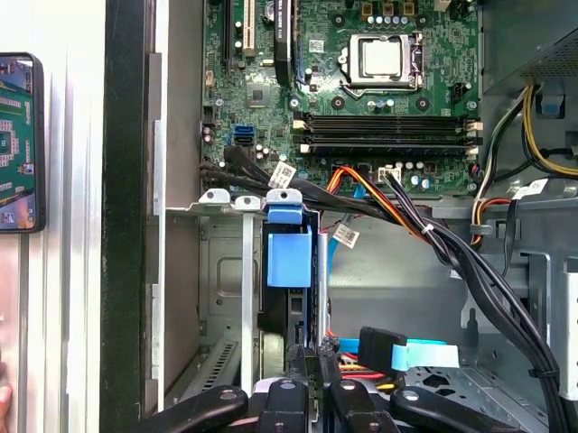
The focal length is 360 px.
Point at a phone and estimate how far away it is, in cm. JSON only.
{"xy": [23, 198], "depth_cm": 32.4}
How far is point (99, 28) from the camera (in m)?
0.34
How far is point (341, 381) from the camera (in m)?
0.12
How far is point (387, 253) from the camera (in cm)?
33.0
